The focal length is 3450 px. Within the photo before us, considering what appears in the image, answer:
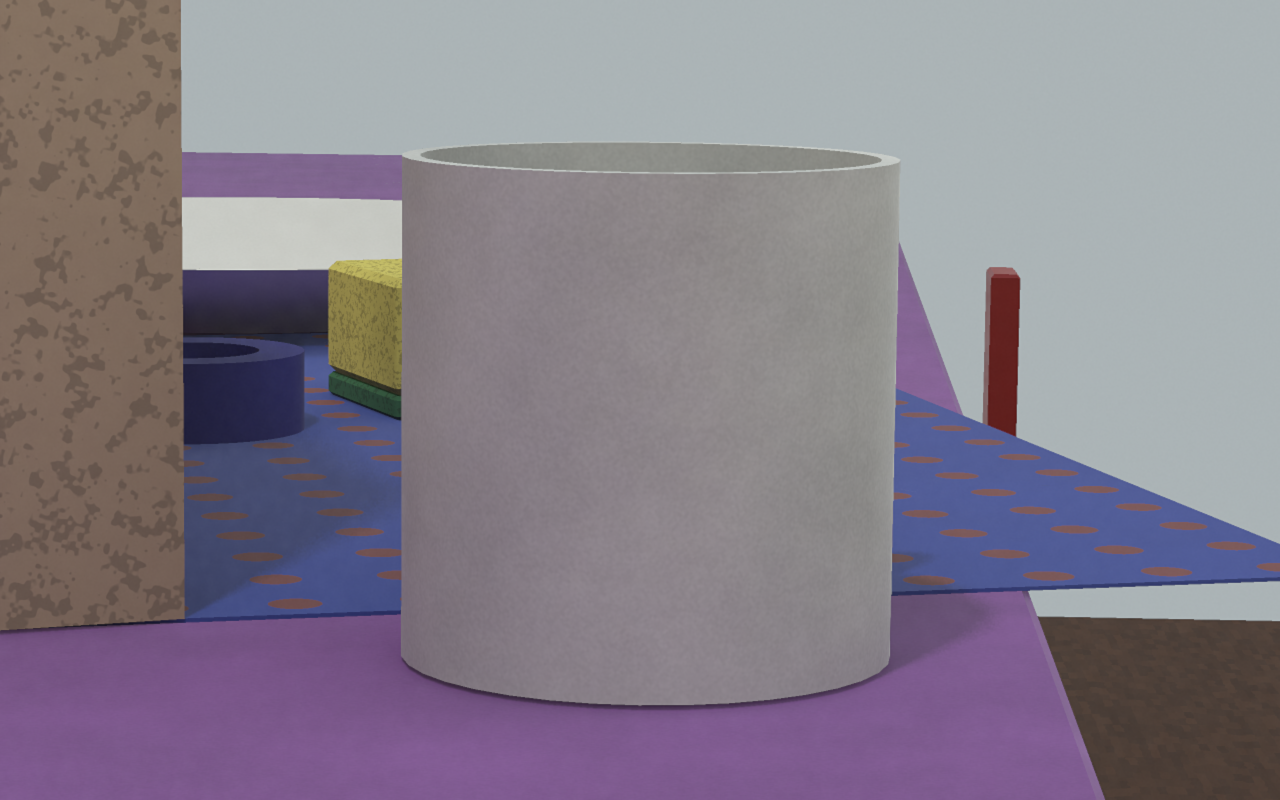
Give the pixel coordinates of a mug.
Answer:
(648, 418)

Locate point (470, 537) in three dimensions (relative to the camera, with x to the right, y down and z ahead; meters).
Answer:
(-0.027, 0.022, 0.549)

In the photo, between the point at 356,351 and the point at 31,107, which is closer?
the point at 31,107

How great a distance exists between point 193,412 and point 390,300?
6.7 cm

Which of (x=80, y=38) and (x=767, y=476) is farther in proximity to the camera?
(x=80, y=38)

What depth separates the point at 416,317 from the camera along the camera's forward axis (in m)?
0.56

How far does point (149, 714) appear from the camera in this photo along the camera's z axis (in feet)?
1.75

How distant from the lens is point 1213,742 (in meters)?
4.56

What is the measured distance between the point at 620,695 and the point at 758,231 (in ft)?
0.25

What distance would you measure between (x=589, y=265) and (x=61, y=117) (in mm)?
108

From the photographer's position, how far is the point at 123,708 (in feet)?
1.77

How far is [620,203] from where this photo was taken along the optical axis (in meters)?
0.53

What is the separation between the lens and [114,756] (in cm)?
50.8

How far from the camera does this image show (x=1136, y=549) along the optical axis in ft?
2.25

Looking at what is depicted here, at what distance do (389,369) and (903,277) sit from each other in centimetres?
41.3

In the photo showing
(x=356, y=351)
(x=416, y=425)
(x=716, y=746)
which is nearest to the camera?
(x=716, y=746)

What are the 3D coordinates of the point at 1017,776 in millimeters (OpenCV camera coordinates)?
(55, 55, 502)

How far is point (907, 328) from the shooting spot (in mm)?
1075
